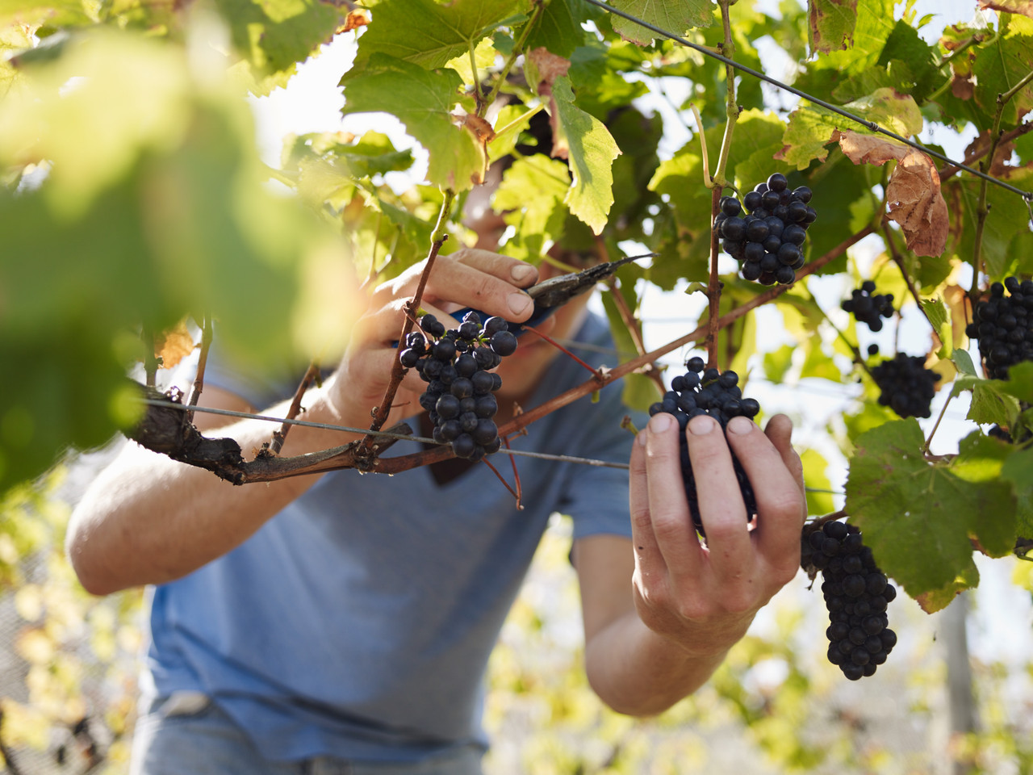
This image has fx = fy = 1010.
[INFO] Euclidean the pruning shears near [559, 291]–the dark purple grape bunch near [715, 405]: 9.8 centimeters
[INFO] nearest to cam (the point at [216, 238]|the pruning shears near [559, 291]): The point at [216, 238]
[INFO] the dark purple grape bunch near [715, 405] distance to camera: 50.5 centimeters
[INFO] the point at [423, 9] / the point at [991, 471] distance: 32.4 centimeters
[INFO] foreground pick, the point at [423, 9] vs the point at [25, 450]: The point at [25, 450]
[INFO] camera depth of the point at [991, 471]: 43.5 centimeters
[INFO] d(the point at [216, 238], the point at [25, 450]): 9.4 centimeters
